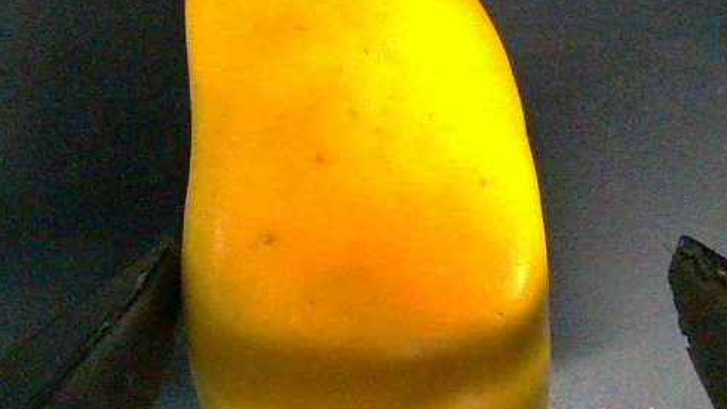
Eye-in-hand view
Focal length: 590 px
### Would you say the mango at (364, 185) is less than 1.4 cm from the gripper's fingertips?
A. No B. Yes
A

